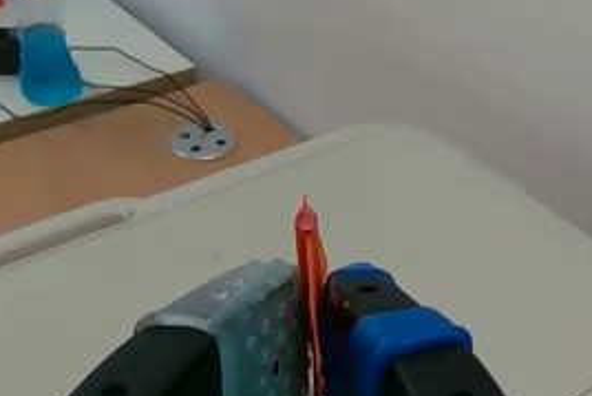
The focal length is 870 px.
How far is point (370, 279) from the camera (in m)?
0.123
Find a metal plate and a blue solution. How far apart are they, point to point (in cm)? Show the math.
Metal plate: pixel (204, 144), depth ≈ 97.4 cm
Blue solution: pixel (54, 82), depth ≈ 99.0 cm
Offset across the image ≈ 19.2 cm
Depth offset = 99.0 - 97.4 = 1.6 cm
Total distance = √(offset across the image² + depth offset²) = √(19.2² + 1.6²) = 19.3 cm
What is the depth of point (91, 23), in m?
1.144
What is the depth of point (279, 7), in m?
0.934
